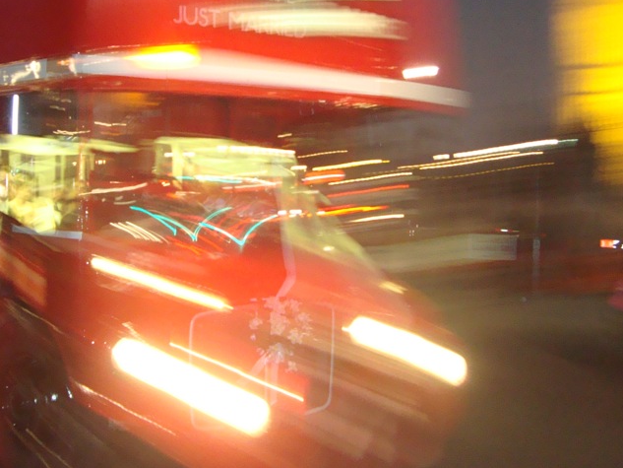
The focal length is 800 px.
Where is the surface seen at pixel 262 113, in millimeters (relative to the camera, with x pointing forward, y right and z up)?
(4621, -288, 703)

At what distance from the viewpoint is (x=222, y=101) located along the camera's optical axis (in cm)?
440

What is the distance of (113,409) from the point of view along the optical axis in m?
4.06

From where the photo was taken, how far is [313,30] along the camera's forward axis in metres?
4.68

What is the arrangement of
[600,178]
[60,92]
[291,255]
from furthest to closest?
[600,178], [291,255], [60,92]

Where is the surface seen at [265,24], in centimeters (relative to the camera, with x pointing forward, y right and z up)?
(443, -26, 118)

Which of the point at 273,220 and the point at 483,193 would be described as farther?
the point at 483,193

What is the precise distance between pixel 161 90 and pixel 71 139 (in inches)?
20.6

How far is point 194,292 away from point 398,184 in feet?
8.15

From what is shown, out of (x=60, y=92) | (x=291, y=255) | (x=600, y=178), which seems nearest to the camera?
(x=60, y=92)

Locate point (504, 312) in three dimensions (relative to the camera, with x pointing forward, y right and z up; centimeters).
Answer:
(1120, 264, -107)

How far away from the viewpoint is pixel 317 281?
4765mm

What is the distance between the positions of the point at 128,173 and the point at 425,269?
26.4 ft

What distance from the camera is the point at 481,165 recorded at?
43.7 feet

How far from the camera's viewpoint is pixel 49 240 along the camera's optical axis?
13.6 feet

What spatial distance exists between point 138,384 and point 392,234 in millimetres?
3796

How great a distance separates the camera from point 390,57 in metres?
5.07

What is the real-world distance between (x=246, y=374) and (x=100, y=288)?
0.94 metres

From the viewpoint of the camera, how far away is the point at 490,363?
26.4 feet

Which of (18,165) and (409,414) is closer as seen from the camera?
(18,165)

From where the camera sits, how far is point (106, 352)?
404 cm

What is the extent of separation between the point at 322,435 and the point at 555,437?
6.52 feet

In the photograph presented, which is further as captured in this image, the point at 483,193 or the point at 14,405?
the point at 483,193
